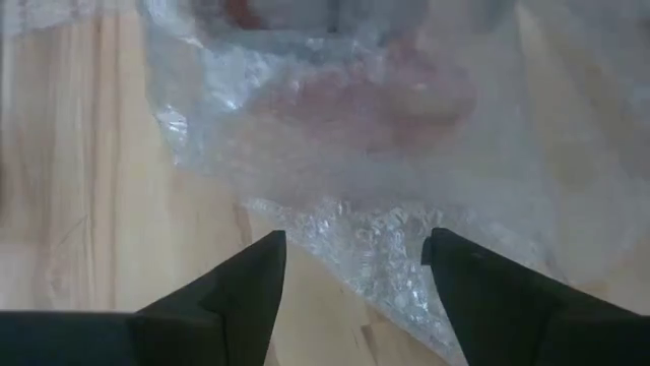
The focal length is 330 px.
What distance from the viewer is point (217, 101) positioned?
0.706 ft

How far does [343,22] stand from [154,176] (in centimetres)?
16.5

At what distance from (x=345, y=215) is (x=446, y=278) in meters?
0.099

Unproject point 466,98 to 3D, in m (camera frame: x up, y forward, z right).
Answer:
(0.057, 0.216, 0.093)

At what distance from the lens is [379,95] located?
217 mm

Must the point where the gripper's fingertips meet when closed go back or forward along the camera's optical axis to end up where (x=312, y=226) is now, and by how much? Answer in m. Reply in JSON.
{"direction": "forward", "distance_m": 0.079}

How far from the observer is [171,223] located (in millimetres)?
191

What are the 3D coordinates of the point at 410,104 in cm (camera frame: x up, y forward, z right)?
(5.2, 21.4, 5.6)

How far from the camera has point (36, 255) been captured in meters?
0.185

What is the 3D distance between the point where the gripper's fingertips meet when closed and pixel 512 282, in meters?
0.050

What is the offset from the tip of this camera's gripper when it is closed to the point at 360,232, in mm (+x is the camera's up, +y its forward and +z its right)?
(-8, 78, 9)

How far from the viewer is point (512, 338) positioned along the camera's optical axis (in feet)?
0.218

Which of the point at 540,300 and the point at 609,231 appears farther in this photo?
the point at 609,231

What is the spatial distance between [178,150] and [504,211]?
200 mm

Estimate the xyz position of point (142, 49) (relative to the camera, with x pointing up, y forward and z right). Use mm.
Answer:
(96, 231, -129)

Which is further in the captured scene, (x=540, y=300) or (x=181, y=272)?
(x=181, y=272)

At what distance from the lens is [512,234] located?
18.7 cm

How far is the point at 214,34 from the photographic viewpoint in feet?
0.760

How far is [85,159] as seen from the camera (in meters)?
0.204

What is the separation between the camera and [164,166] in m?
0.202

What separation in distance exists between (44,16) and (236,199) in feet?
0.687

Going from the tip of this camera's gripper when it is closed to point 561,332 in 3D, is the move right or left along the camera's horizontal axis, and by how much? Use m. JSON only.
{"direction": "right", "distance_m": 0.029}

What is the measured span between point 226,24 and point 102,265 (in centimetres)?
17.6

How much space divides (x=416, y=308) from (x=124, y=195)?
0.181 m
